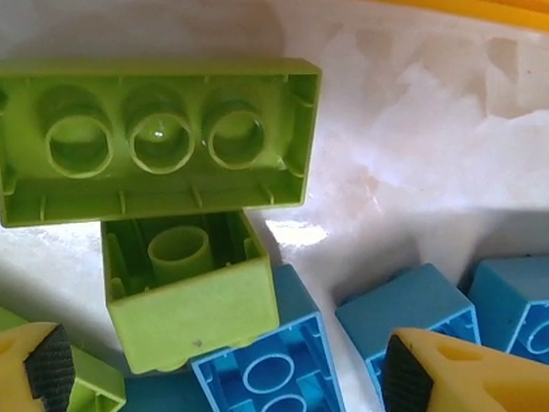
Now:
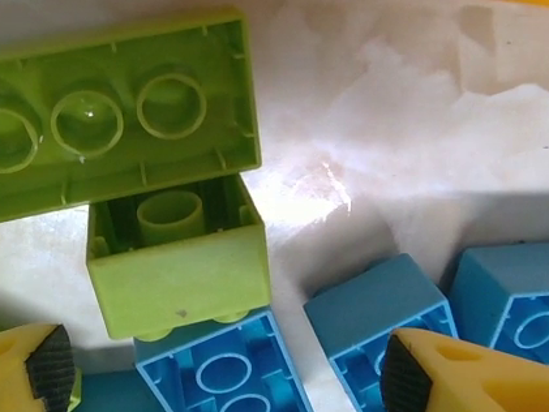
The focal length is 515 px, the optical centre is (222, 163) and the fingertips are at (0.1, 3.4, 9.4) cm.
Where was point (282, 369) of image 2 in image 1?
[320, 370]
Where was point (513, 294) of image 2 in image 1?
[529, 301]
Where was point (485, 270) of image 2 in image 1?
[502, 280]
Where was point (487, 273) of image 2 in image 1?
[503, 282]
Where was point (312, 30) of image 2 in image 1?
[362, 54]
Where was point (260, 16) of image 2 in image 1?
[319, 38]
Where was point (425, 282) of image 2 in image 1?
[451, 289]
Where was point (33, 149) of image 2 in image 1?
[107, 159]
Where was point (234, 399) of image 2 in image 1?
[274, 399]
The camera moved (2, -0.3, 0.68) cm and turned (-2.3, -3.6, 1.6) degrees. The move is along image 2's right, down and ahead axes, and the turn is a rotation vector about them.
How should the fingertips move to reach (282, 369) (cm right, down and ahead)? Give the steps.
Same point in image 1: (320, 370)
Lens distortion: small
With the camera's turn undone = (320, 370) rotated by (2.3, 3.6, -1.6) degrees = (358, 346)
Disparity in x = 358 − 282 = 76 px
Pixels from centre = 358 − 222 = 136 px
Depth = (focal length × move right − pixels from centre × move ahead) / disparity = (515 × 2 − 136 × 0.68) / 76 = (1030 − 92.48) / 76 = 937.52 / 76 = 12.3 cm
Right of the camera = (x − centre x) × depth / focal length = (282 − 222) × 12.3 / 515 = 1.4 cm
Down from the camera = (y − centre y) × depth / focal length = (369 − 163) × 12.3 / 515 = 4.9 cm
From the fingertips = (right, down, depth) − fingertips = (1.4, 4.9, 12.3) − (0.1, 3.4, 9.4) = (1.3, 1.5, 2.9) cm
Would the fingertips close on that exact spot? no
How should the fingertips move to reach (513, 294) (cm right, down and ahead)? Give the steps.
Same point in image 1: (529, 301)
Lens distortion: small
With the camera's turn undone = (529, 301) rotated by (2.3, 3.6, -1.6) degrees = (575, 275)
Disparity in x = 575 − 513 = 62 px
Pixels from centre = 575 − 222 = 353 px
Depth = (focal length × move right − pixels from centre × move ahead) / disparity = (515 × 2 − 353 × 0.68) / 62 = (1030 − 240.04) / 62 = 789.96 / 62 = 12.7 cm
Right of the camera = (x − centre x) × depth / focal length = (513 − 222) × 12.7 / 515 = 7.2 cm
Down from the camera = (y − centre y) × depth / focal length = (294 − 163) × 12.7 / 515 = 3.2 cm
From the fingertips = (right, down, depth) − fingertips = (7.2, 3.2, 12.7) − (0.1, 3.4, 9.4) = (7.1, -0.2, 3.3) cm
Would the fingertips close on that exact spot? no
